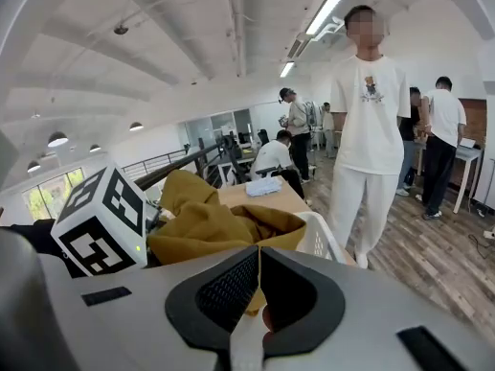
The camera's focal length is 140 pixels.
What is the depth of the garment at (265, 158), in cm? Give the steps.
Real span ≈ 43.6 cm
Edge pixels: (253, 164), (287, 150)
Span in pixels = √((287 - 253)² + (164 - 150)²) = 37 px
Depth = focal length × real span / span in pixels = 140 × 43.6 / 37 = 165.0 cm
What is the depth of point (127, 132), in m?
4.669
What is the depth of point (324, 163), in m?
3.484
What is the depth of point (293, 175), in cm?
175.2
